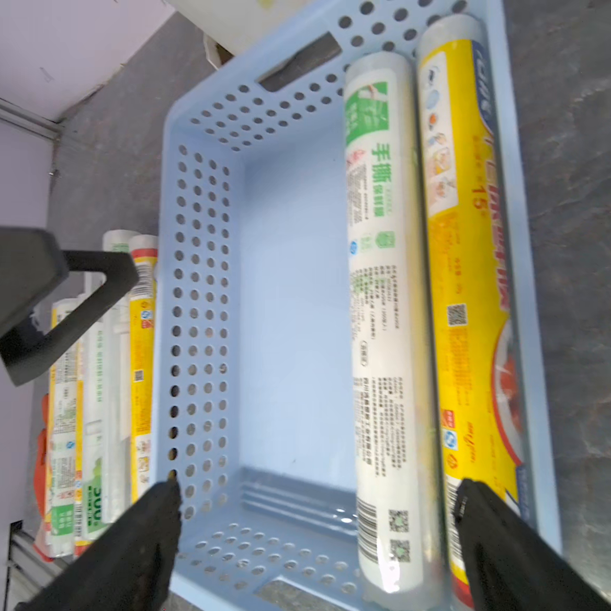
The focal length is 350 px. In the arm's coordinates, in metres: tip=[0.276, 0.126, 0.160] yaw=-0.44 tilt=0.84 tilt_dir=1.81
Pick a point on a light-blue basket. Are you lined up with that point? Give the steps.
Light-blue basket: at (255, 315)
Going straight down, the gripper lands at: (437, 438)
Gap right in the picture ≈ -0.171 m
Gap up in the picture ≈ 0.077 m
Picture right, in the arm's axes = (cos(yaw), sin(yaw)) = (cos(-0.44), sin(-0.44)) = (0.905, -0.426)
Picture up, in the arm's axes = (-sin(yaw), cos(yaw)) = (0.426, 0.905)
Move = gap right * picture right + gap up * picture up = -0.171 * (0.905, -0.426) + 0.077 * (0.426, 0.905) = (-0.122, 0.143) m
Goal = tip + move = (0.276, 0.126) + (-0.122, 0.143) = (0.154, 0.269) m
Distance to move = sqrt((-0.122)^2 + 0.143^2) = 0.188 m
Lined up (within 0.02 m)? 0.188 >= 0.02, so no
